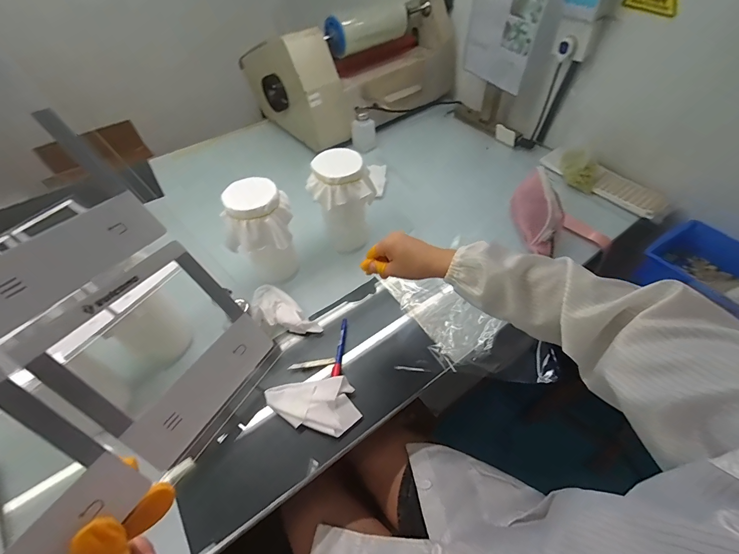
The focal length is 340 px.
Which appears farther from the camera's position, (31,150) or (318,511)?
(31,150)

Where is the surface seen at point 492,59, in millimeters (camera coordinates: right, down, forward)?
(323, -570, 896)

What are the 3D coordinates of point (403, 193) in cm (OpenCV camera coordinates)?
(14.1, -34.7, 142.7)

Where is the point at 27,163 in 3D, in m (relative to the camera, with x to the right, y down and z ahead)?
(-1.641, -0.543, 1.645)

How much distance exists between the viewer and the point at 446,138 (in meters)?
1.165

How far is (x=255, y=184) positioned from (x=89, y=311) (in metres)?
0.491

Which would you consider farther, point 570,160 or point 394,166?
point 394,166

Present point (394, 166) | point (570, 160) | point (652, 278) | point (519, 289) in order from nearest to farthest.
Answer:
point (519, 289)
point (652, 278)
point (570, 160)
point (394, 166)

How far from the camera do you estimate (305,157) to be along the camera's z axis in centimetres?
100.3

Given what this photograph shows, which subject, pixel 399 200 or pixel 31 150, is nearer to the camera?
pixel 399 200

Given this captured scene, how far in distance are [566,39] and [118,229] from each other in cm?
96.2

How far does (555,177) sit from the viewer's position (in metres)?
0.888

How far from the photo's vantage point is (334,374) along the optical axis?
58.9cm

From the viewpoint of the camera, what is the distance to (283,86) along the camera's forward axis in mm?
933

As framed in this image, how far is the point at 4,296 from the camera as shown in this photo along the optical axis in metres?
0.144

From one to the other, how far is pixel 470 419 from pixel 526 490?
19.41 inches

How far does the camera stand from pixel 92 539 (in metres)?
0.138

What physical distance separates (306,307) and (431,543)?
749 mm

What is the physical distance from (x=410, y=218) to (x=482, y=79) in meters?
0.618

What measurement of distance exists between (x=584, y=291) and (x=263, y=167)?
35.95 inches

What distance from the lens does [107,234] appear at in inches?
6.94

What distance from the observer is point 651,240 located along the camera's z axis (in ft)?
2.663

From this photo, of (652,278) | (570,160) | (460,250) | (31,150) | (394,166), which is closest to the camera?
(460,250)
